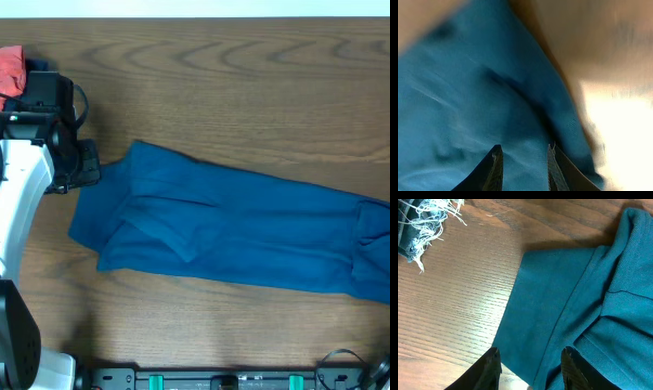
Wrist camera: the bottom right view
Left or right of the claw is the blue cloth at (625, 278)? Right for the blue cloth at (625, 278).
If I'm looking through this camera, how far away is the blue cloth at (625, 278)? About 18.8 cm.
